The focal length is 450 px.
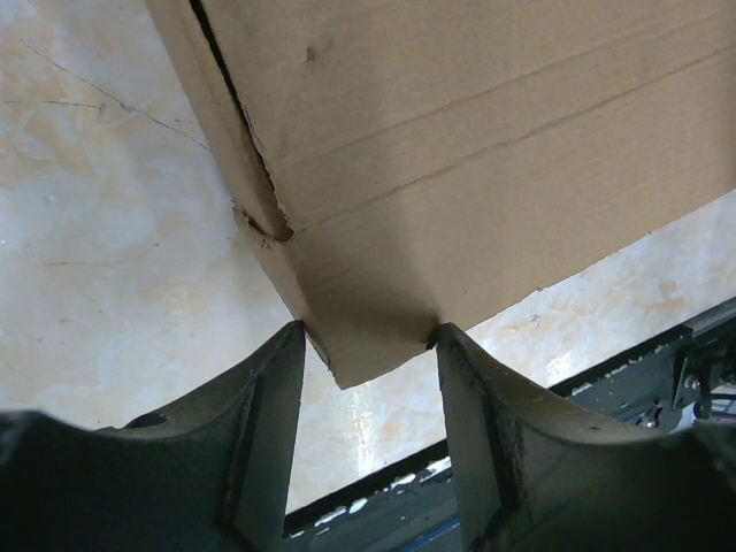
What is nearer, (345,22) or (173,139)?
(345,22)

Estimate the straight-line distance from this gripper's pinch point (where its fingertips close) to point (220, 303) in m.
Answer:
0.07

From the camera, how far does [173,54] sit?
0.440ft

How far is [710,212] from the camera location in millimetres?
341

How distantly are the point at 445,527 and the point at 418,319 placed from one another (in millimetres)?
236

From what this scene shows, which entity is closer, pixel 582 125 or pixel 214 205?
pixel 582 125

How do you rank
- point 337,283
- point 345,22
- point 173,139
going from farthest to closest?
point 173,139 > point 337,283 > point 345,22

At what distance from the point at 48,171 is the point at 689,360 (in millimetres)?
471

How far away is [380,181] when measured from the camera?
12.5 cm

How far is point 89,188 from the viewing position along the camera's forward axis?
5.81 inches

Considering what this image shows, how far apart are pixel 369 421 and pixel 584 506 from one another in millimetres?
202

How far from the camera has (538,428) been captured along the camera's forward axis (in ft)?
0.22

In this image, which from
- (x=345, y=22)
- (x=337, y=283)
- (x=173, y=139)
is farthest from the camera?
(x=173, y=139)

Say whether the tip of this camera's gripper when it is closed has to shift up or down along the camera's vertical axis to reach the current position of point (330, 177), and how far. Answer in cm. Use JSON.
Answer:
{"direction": "up", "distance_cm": 4.5}

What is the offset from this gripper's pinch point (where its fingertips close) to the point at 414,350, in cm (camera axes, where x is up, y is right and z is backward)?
(-0.6, 1.3, -0.3)

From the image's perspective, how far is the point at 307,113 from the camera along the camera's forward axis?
0.11 m

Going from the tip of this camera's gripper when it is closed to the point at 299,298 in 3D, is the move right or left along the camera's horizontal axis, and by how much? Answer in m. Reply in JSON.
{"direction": "left", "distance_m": 0.023}

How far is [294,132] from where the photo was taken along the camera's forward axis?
110 millimetres

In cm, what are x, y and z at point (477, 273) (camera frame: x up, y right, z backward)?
(0.1, 3.5, -14.9)

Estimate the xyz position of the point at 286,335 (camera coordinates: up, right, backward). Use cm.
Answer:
(-1.7, -2.5, -13.1)

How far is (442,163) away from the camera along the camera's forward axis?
5.13 inches

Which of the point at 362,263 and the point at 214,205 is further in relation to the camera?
the point at 214,205

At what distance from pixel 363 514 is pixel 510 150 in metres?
0.23

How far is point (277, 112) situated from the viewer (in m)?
0.11

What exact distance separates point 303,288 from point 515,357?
0.20m

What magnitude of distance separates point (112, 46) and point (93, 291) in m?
0.08

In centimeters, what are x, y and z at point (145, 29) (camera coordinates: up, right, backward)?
(7.8, -7.2, -14.0)
